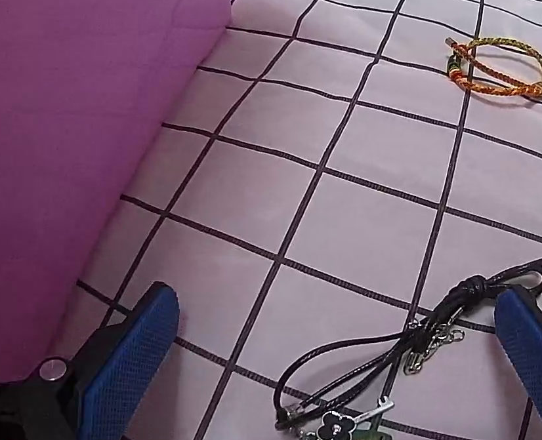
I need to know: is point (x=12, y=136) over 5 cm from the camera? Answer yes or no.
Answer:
yes
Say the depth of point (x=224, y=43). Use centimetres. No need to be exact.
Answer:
About 20 cm from the camera.
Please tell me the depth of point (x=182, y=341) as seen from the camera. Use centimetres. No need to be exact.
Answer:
13 cm or so.
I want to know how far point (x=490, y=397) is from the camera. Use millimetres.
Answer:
The depth is 104 mm.
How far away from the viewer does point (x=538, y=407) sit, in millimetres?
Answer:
It's about 74 mm away.
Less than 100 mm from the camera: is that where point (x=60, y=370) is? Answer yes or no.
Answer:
yes
